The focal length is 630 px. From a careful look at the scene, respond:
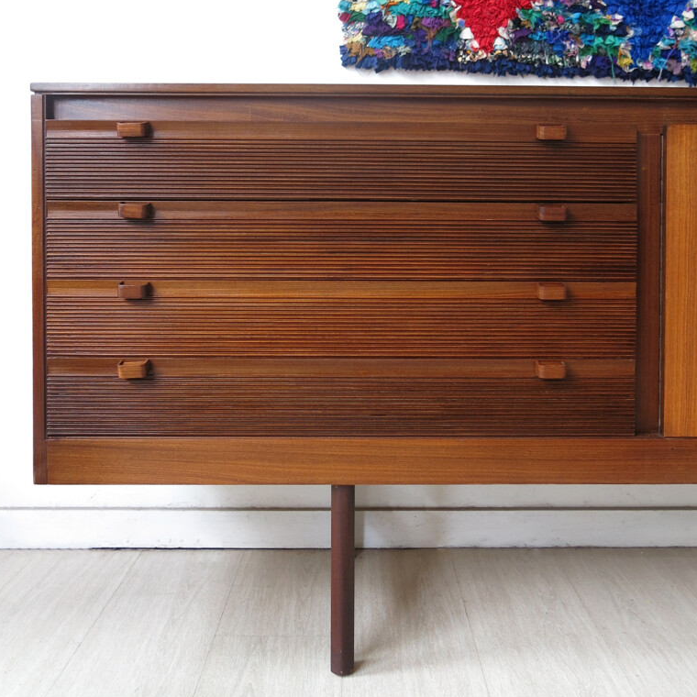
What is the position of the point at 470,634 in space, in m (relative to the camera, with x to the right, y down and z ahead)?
(0.24, 0.57, 1.26)

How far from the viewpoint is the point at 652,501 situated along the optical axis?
1.68 m

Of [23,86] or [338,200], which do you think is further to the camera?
[23,86]

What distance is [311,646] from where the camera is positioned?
1.22m

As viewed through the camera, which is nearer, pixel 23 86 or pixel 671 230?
pixel 671 230

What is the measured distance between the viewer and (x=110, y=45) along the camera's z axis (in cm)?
155

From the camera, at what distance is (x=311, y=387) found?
1096 mm

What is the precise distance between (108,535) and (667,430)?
1347 millimetres

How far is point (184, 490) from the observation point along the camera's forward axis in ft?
5.43

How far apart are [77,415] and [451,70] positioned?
1163 mm

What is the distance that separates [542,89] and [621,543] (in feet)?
3.88

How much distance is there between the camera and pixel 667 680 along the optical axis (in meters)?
1.12

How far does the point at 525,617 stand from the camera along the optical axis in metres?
1.32

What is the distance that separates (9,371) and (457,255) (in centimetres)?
121

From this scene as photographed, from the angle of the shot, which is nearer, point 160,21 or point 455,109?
point 455,109

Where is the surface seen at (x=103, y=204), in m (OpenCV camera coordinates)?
(-0.42, -0.25, 1.07)

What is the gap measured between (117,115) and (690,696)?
1.39 metres

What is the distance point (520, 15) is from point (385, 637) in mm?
1427

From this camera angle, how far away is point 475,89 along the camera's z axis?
3.51 feet

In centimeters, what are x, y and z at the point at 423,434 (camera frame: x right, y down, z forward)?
(13, 15, 110)

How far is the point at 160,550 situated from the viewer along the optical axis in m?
1.64
